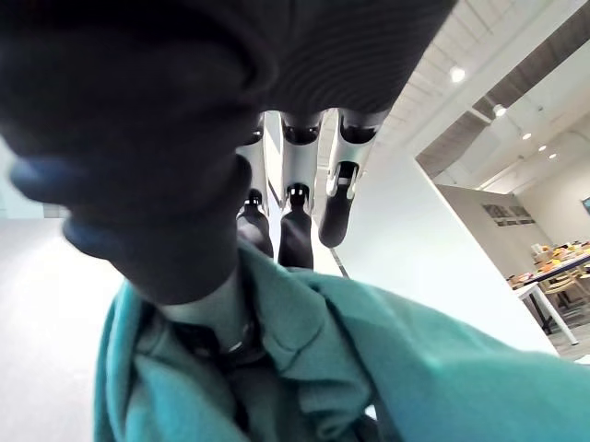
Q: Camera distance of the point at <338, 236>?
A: 181mm
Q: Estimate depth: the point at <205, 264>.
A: 67mm
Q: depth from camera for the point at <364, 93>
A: 78mm
